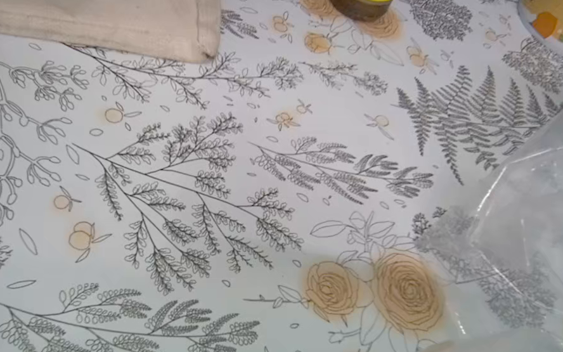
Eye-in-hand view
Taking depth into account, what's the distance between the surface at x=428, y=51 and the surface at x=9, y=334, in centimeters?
31.1 centimeters

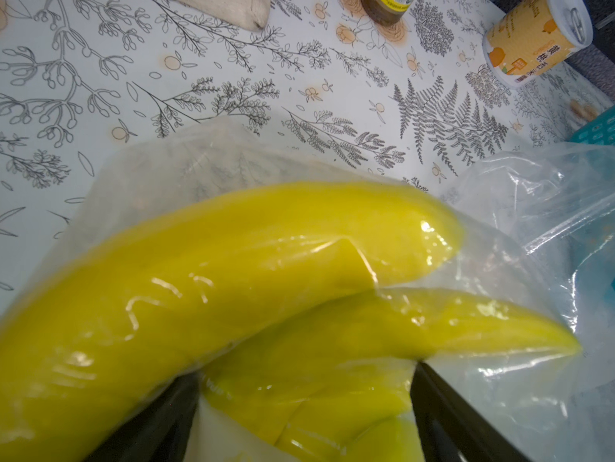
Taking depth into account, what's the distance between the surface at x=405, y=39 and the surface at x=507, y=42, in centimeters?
12.3 centimeters

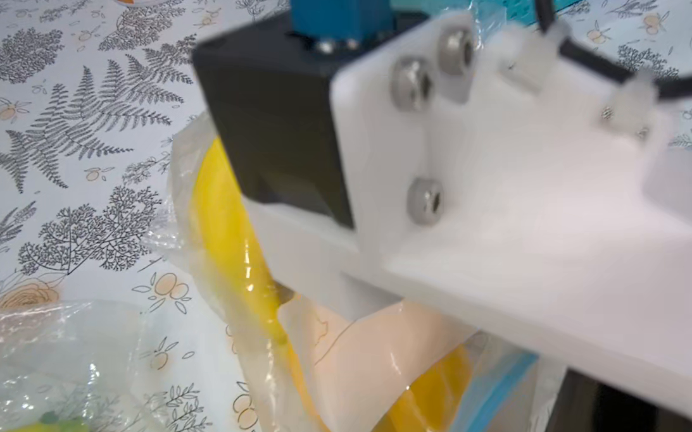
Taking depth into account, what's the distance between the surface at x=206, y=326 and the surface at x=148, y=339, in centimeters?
3.0 centimeters

